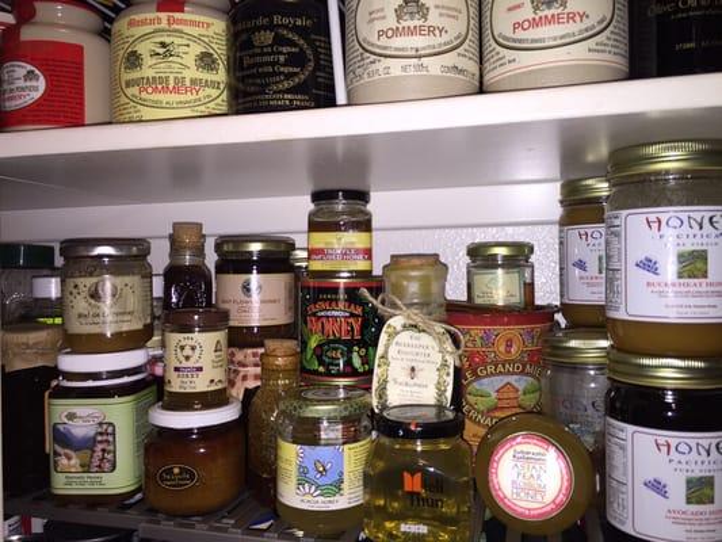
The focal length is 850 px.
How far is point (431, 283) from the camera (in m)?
0.676
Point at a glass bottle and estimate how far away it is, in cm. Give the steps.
Position in the image: (267, 415)
Edges: (259, 500), (281, 339)
Span in the image = sqrt((281 - 259)^2 + (500 - 339)^2) = 162 px
Physical span: about 13.2 cm
Depth = focal length * physical span / span in the image = 850 * 13.2 / 162 = 69.3 cm
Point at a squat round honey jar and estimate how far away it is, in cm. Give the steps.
Position in the image: (106, 294)
Edges: (104, 239), (109, 351)
Span in the image = sqrt((109 - 104)^2 + (351 - 239)^2) = 112 px
Physical span: about 9.0 cm
Depth = focal length * physical span / span in the image = 850 * 9.0 / 112 = 68.3 cm
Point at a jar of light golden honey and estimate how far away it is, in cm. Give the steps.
Position in the image: (583, 251)
Edges: (581, 325), (583, 179)
Span in the image = sqrt((583 - 581)^2 + (325 - 179)^2) = 146 px
Physical span: about 11.5 cm
Depth = focal length * physical span / span in the image = 850 * 11.5 / 146 = 67.0 cm
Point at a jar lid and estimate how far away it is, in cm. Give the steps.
Position in the image: (534, 473)
Edges: (492, 426), (575, 520)
Span in the image = sqrt((575 - 492)^2 + (520 - 426)^2) = 125 px
Physical span: about 8.9 cm
Depth = focal length * physical span / span in the image = 850 * 8.9 / 125 = 60.5 cm
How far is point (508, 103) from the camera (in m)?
0.540
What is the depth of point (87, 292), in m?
0.668
